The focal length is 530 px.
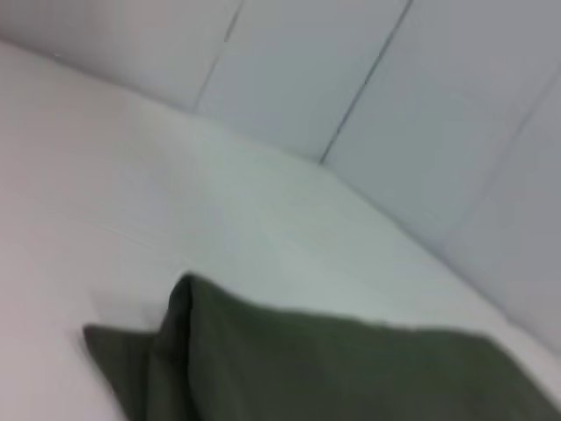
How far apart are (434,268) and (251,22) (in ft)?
1.90

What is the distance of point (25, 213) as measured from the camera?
407 mm

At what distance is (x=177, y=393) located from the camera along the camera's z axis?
0.30 meters

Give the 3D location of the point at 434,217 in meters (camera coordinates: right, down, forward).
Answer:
(0.314, 0.014, 1.099)

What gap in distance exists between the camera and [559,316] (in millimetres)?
895

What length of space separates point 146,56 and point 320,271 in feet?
1.89

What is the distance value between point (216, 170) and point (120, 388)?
499 millimetres

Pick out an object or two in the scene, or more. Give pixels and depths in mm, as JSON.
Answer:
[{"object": "shirt", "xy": [333, 370], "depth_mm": 393}]

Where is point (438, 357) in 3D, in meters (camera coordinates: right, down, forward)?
(0.152, 0.142, 0.522)

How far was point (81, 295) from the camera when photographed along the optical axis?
1.152 ft

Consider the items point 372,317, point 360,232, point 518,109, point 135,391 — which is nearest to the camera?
point 135,391

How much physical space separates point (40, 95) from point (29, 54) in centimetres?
18.6

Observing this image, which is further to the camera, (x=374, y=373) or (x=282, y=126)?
(x=282, y=126)

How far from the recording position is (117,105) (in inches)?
31.60

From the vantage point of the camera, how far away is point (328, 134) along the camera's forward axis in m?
1.32

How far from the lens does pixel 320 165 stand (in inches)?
47.94

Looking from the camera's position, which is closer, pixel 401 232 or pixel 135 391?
pixel 135 391

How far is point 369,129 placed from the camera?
125.6 cm
